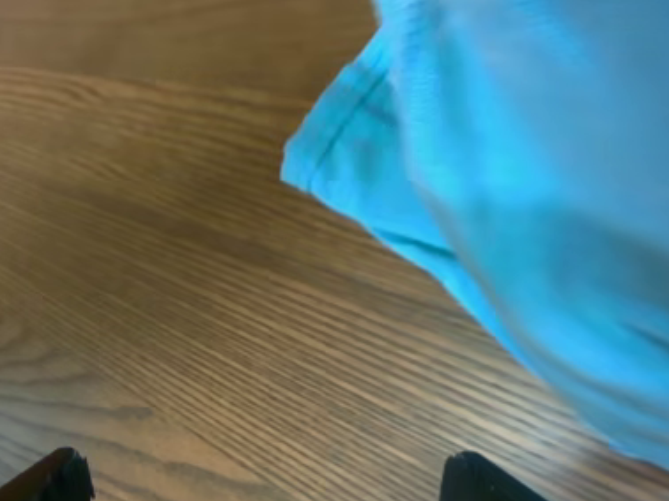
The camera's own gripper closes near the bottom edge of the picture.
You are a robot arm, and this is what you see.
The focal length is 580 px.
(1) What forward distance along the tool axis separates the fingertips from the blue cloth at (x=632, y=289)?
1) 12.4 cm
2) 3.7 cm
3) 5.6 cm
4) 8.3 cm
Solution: 4
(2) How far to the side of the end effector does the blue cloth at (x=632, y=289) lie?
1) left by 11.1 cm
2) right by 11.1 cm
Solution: 2
